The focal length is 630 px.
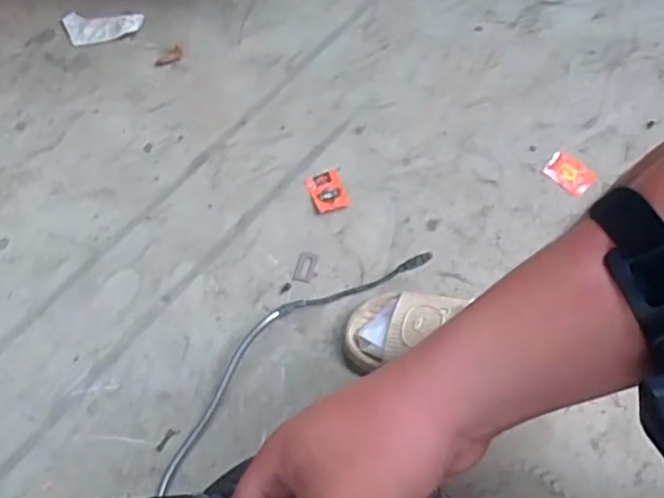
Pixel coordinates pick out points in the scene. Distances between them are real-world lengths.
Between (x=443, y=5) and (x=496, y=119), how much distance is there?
0.263 m

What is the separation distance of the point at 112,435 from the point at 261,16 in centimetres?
72.2

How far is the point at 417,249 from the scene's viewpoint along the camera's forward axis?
89.5 centimetres

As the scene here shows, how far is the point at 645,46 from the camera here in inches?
40.96

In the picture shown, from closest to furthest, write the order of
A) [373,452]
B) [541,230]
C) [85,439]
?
[373,452]
[85,439]
[541,230]

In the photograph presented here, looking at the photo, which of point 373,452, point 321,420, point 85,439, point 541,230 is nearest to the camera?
point 373,452

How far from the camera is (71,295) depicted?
2.861 feet

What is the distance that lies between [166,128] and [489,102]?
51.8 cm

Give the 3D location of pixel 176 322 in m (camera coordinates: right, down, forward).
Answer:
(-0.214, 0.101, 0.869)

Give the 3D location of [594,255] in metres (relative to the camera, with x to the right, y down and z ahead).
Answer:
(0.111, 0.003, 0.264)

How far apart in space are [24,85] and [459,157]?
2.414 ft

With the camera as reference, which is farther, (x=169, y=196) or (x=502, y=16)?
(x=502, y=16)

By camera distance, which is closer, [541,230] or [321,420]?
[321,420]

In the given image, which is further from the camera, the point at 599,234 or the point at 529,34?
the point at 529,34

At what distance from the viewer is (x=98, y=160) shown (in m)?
0.995

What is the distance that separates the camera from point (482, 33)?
1.070 metres

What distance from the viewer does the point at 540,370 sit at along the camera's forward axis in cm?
26.2

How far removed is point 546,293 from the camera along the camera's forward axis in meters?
0.263

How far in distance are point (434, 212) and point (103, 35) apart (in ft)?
2.147

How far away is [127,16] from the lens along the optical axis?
3.654 ft

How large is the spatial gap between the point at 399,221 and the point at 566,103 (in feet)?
1.108

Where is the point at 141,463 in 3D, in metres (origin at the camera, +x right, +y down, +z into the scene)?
(-0.239, 0.269, 0.792)

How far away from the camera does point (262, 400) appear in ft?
2.653
